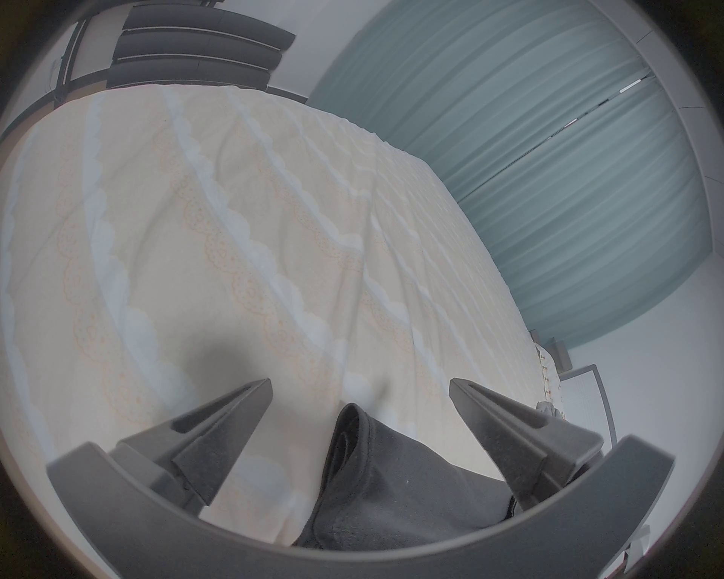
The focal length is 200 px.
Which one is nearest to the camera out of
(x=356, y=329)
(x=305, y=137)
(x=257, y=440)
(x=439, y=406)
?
(x=257, y=440)

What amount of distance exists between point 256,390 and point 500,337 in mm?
517

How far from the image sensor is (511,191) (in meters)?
1.047

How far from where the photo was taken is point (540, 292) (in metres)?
1.220

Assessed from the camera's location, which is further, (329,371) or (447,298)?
(447,298)

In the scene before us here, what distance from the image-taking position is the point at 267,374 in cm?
8.7

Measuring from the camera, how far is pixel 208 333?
0.077 meters

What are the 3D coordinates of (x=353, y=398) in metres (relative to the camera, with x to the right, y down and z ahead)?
(-0.005, 0.068, 0.111)

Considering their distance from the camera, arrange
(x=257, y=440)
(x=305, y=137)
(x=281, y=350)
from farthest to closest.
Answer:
(x=305, y=137) → (x=281, y=350) → (x=257, y=440)

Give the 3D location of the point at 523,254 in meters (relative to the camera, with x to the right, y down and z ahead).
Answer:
(1.191, -0.255, 1.170)

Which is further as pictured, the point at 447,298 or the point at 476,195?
the point at 476,195

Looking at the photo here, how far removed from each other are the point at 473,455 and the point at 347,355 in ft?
0.687

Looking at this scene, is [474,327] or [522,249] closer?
[474,327]

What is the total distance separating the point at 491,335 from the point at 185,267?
18.65 inches

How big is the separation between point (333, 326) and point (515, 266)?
163.0 centimetres

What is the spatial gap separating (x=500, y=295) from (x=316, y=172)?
78.0 cm

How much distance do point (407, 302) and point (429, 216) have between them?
30.3cm

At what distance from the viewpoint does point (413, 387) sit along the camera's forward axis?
0.150 m

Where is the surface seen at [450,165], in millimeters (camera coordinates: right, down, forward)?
(636, -889, 1187)

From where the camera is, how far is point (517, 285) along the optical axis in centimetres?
128.3

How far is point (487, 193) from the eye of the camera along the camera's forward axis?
1.134 meters

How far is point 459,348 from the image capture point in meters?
0.235

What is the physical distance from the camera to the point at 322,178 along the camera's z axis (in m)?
0.197
